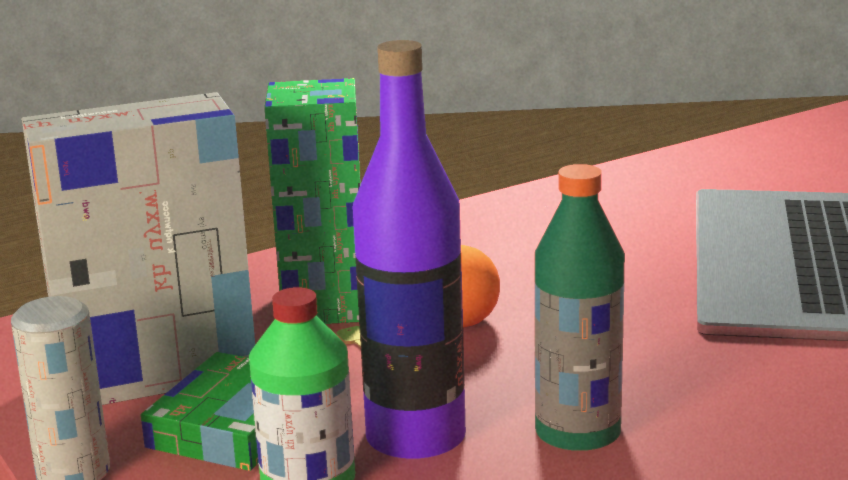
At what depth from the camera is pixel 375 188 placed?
992 millimetres

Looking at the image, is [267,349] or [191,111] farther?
[191,111]

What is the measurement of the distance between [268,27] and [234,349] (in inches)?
125.75

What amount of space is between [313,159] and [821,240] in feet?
1.646

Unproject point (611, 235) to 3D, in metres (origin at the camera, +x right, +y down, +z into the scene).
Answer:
(0.132, -0.003, 1.016)

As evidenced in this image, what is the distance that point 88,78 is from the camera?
430.3 centimetres

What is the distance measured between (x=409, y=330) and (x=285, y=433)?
0.113 m

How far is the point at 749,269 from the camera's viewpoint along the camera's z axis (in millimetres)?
1315

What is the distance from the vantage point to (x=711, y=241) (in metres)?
1.378

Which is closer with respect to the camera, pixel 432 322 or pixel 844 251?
pixel 432 322

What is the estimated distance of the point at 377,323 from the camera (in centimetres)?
102.3

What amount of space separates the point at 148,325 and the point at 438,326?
254 millimetres

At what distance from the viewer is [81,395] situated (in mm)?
1005

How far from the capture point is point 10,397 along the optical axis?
116.4cm

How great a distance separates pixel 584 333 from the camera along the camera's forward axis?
102.1cm

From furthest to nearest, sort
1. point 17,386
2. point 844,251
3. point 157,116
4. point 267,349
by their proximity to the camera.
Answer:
point 844,251, point 17,386, point 157,116, point 267,349

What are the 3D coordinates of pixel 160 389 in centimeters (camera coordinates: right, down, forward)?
(-21.2, 12.0, 115.8)

